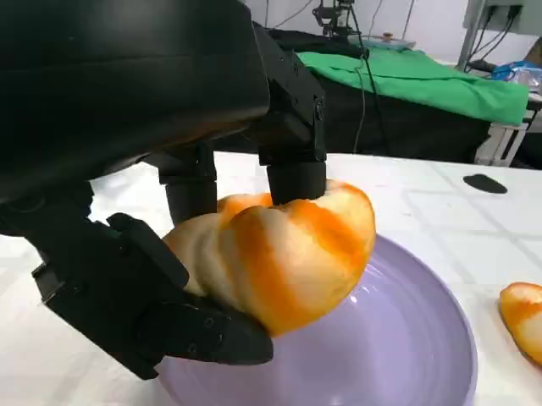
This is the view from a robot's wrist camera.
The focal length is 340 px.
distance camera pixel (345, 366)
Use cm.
About 19.6 cm.

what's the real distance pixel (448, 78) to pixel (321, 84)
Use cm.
About 28.3 cm.

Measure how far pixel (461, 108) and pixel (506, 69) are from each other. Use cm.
About 46.8 cm.

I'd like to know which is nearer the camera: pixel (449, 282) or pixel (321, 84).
Pixel (449, 282).

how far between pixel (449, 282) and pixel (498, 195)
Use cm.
About 24.9 cm.

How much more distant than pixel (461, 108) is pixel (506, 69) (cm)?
About 29.7 cm.

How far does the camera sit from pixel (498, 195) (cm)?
About 45.1 cm.

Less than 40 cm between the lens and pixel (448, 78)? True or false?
False.

